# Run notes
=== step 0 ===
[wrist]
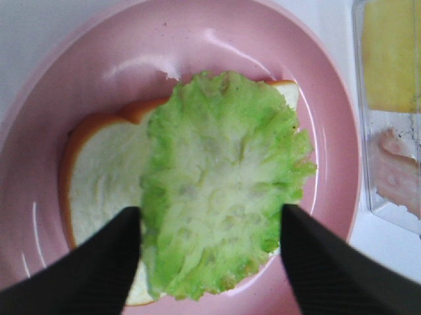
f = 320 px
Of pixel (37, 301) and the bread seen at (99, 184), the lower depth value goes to pixel (37, 301).
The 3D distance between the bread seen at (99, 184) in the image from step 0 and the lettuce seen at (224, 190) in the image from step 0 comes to 61 mm.
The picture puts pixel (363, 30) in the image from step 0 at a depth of 240 mm.
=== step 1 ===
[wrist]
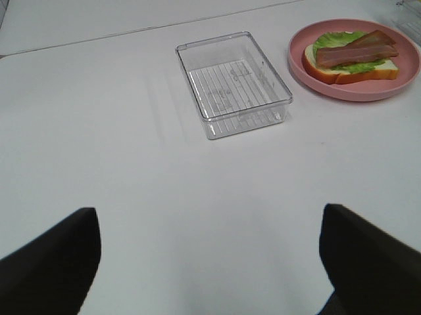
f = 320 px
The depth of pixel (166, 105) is 527 mm.
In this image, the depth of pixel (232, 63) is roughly 591 mm.
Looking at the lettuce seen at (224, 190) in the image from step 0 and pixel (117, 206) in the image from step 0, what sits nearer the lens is pixel (117, 206) in the image from step 0.
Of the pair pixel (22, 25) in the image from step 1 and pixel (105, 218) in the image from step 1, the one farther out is pixel (22, 25) in the image from step 1.
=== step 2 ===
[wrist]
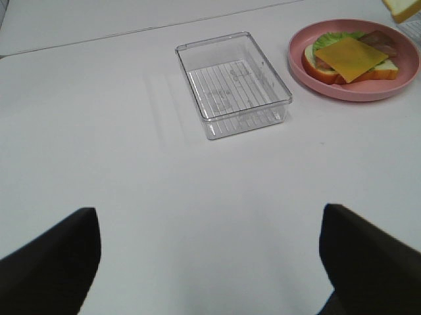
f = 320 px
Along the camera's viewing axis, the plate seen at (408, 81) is 491 mm out.
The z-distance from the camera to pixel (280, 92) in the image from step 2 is 485 mm.
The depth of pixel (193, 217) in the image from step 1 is 393 mm.
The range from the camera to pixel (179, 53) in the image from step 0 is 166 mm.
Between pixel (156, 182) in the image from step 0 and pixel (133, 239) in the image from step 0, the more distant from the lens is pixel (156, 182) in the image from step 0.
